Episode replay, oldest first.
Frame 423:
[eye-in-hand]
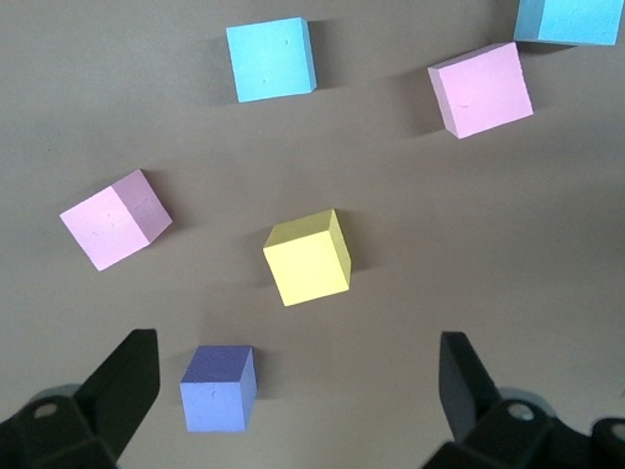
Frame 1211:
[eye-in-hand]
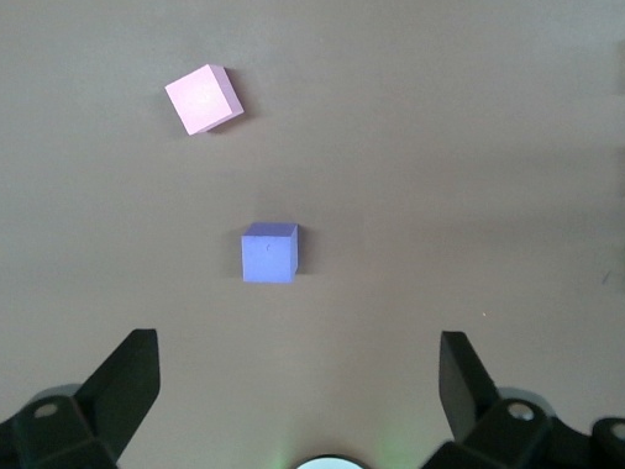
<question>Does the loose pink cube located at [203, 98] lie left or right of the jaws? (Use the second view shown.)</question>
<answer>Left</answer>
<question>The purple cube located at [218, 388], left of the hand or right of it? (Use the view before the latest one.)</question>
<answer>Left</answer>
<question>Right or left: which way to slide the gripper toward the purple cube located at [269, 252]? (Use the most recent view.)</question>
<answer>Left</answer>
